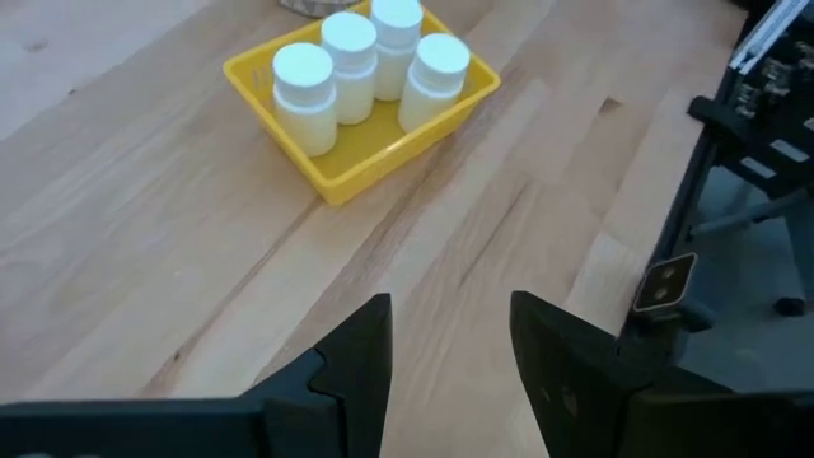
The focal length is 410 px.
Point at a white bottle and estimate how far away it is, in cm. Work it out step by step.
Location: (303, 89)
Endpoints: (274, 99), (335, 99)
Apparent size = 335 - 274 = 61 px
Real size ≈ 3.8 cm
Depth = focal length × real size / apparent size = 410 × 3.8 / 61 = 25.5 cm
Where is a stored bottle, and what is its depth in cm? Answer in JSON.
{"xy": [349, 31], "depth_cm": 26.2}
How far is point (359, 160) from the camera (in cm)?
30.9
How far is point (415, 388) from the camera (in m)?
0.253
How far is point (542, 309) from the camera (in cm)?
9.2
